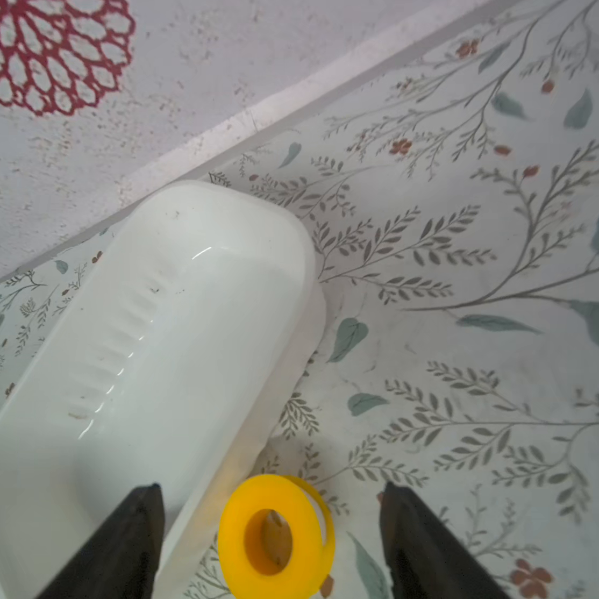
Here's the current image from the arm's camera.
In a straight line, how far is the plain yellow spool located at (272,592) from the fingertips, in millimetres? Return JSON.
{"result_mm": 115}
